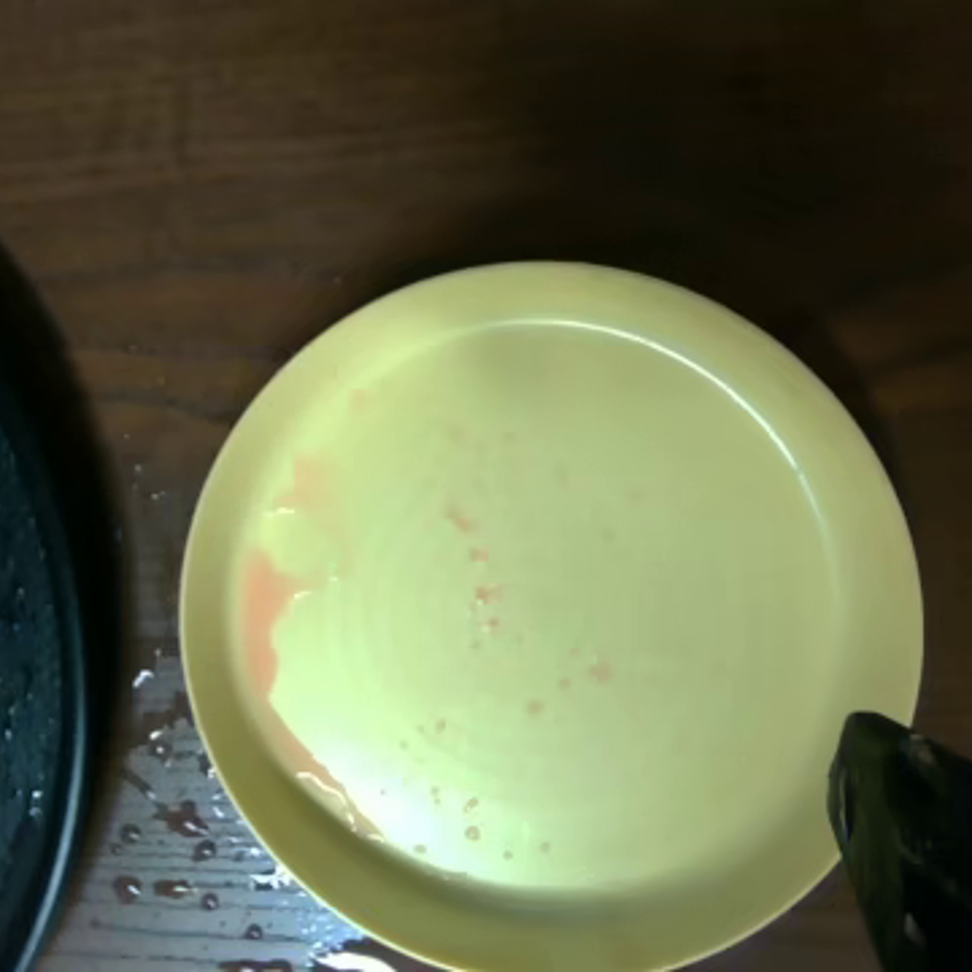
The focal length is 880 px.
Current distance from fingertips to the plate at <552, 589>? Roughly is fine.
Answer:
16 centimetres.
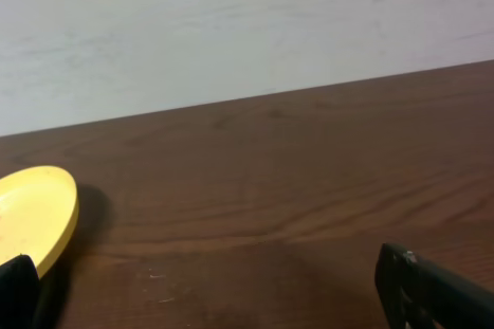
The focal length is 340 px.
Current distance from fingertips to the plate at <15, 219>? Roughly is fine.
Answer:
34 centimetres.
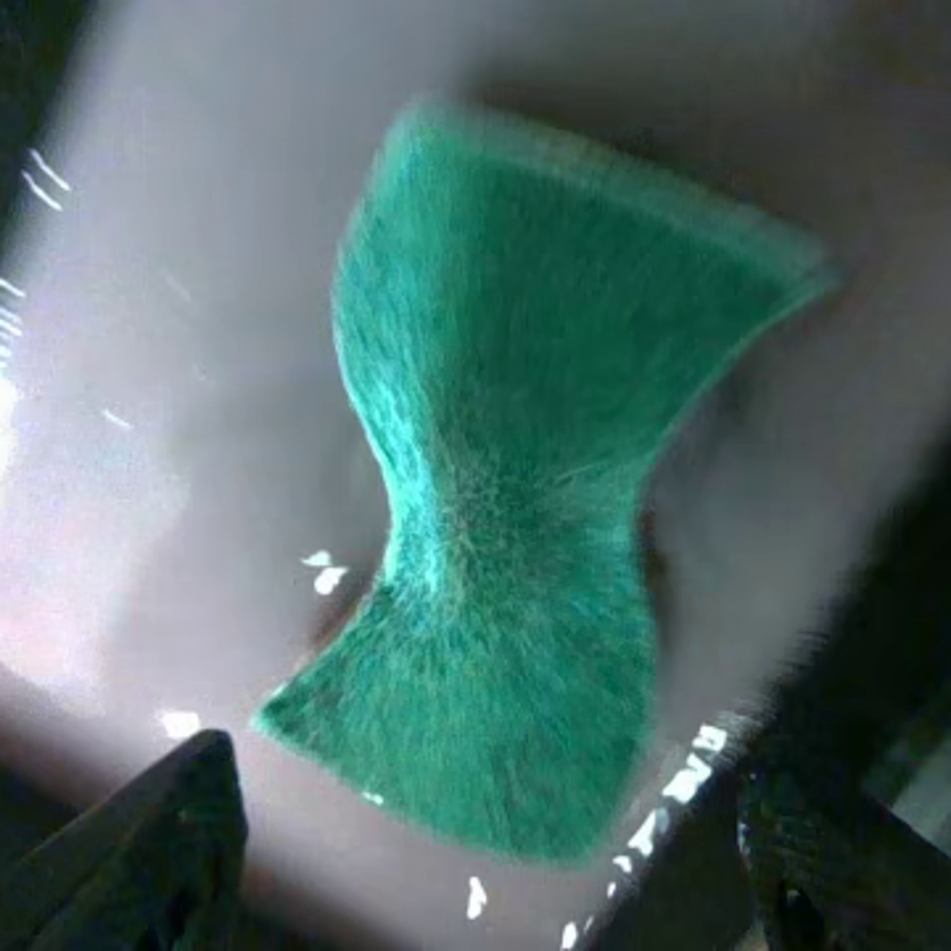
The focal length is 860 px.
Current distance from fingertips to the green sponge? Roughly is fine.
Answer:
7 centimetres.
